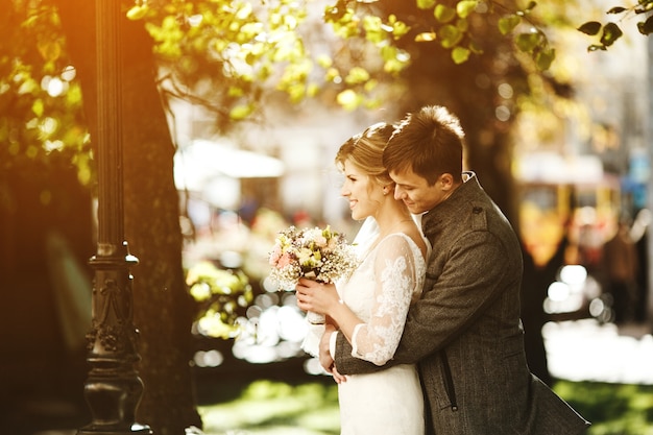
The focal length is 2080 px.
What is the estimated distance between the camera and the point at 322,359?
8.46 meters

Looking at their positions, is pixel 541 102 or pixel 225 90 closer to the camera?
pixel 225 90

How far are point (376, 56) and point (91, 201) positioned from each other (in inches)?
265

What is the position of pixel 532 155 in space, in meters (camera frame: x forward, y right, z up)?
(79.13, 7.85, 2.35)

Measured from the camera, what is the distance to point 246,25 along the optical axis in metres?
13.1

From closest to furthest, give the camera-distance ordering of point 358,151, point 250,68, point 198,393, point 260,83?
1. point 358,151
2. point 250,68
3. point 260,83
4. point 198,393

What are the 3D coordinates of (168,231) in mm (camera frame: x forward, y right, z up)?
(12906, -982, -84)

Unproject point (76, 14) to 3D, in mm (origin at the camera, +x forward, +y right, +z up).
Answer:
(12839, -1545, 1258)

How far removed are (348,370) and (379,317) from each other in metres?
0.45

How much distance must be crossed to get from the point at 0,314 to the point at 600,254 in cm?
1514

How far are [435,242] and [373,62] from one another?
27.4 m

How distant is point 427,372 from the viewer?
8.14 meters

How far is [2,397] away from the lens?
23108 millimetres

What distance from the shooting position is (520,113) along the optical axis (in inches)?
1438

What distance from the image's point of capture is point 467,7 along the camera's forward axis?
36.0 feet

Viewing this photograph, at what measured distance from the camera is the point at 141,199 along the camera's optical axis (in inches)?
504

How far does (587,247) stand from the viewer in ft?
159

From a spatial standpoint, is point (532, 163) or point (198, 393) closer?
point (198, 393)

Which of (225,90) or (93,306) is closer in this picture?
(93,306)

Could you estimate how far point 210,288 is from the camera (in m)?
13.7

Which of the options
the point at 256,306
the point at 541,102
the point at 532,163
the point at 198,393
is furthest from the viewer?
the point at 532,163

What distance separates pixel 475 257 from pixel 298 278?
85 cm

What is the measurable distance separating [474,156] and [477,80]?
1272 mm
